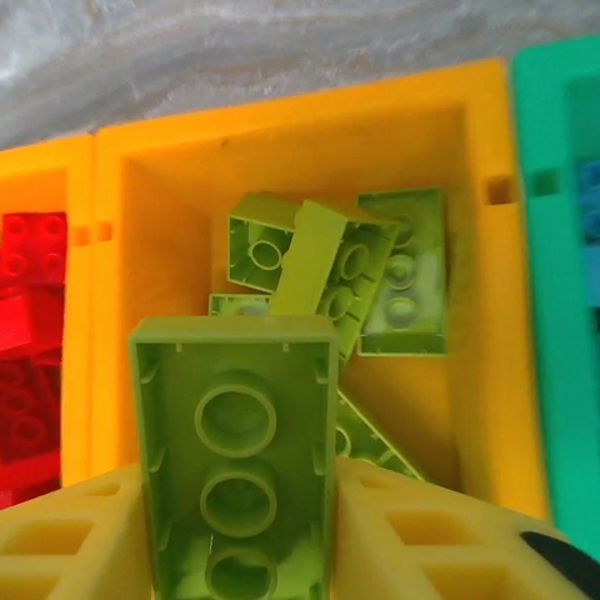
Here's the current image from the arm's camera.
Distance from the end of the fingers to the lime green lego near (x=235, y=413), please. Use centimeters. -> 2.2 centimeters
